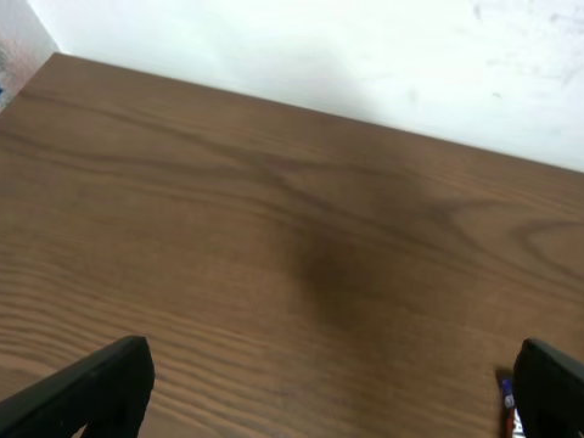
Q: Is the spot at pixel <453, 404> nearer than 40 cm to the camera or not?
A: yes
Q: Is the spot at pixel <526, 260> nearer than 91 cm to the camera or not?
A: yes
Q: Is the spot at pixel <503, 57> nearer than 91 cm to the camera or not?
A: yes
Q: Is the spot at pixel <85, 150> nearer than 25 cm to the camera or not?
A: no
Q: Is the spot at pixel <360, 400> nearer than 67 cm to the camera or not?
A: yes
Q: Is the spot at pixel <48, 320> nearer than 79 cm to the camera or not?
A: yes
